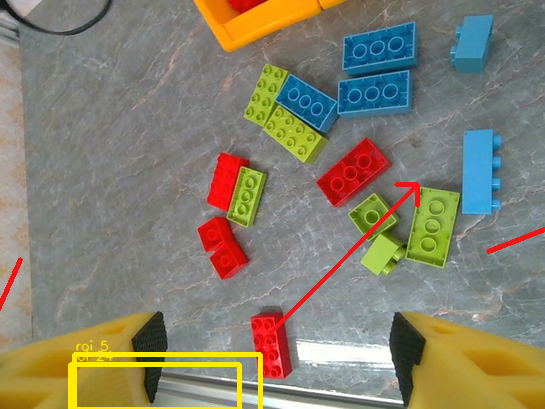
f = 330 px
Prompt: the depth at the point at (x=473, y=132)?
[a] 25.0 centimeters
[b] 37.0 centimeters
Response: a

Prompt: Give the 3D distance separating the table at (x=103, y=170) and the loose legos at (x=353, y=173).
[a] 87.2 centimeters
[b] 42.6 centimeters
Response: b

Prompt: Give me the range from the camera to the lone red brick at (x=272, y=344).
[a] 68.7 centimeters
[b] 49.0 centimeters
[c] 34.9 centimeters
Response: c

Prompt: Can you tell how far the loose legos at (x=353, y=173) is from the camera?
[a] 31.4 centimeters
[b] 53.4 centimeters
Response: a

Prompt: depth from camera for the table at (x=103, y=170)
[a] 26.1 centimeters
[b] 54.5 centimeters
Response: b

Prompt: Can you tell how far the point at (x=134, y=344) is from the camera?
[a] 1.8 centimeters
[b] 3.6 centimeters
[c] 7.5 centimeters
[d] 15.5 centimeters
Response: c

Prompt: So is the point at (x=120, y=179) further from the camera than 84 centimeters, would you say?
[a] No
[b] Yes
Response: a

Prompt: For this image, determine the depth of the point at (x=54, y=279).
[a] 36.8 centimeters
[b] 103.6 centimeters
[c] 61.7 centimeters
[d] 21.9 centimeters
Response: c

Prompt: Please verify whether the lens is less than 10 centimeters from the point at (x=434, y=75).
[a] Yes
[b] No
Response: b

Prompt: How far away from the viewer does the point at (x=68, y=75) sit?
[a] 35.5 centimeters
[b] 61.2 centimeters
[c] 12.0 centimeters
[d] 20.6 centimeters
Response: b

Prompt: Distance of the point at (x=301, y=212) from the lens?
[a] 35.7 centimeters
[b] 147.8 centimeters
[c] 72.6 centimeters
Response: a

